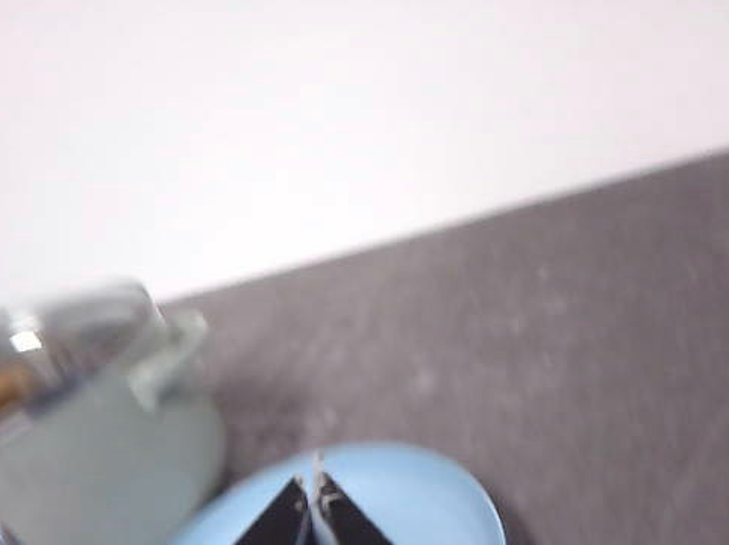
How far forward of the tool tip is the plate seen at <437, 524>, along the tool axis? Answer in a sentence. The gripper's remaining advance to be level with the plate seen at <437, 524> is 18.9 cm.
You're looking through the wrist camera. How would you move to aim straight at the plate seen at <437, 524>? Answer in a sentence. The lateral and vertical move bringing the gripper in line with the plate seen at <437, 524> is 6.6 cm to the right and 13.8 cm down.
